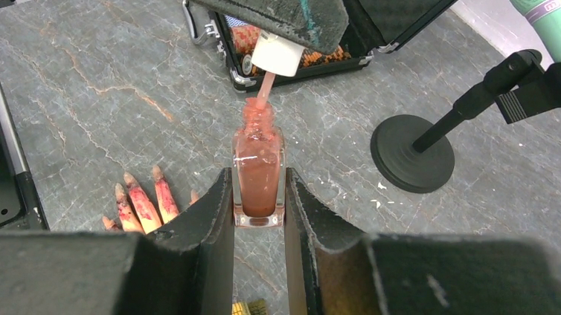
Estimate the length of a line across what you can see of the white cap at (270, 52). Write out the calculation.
True size ≈ 1.5 cm
Endpoints: (255, 47), (298, 63)
Apparent size = √((298 − 255)² + (63 − 47)²) = 46 px
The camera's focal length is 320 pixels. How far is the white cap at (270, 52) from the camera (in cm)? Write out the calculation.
Depth = focal length × true size / apparent size = 320 × 1.5 / 46 = 10.4 cm
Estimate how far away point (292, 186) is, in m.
0.118
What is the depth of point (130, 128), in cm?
40.0
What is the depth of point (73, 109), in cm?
40.3
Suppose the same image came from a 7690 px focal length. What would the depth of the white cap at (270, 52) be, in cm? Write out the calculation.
Depth = focal length × true size / apparent size = 7690 × 1.5 / 46 = 250.8 cm
